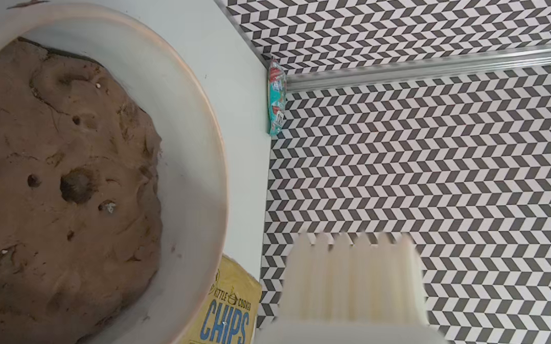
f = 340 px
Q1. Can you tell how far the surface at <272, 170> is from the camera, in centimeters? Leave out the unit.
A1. 86.8

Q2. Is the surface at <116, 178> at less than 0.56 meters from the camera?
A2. yes

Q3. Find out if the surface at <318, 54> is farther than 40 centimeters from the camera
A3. yes

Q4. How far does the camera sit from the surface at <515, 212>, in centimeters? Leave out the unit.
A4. 66.7

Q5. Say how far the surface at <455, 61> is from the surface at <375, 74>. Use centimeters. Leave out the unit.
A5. 18.6

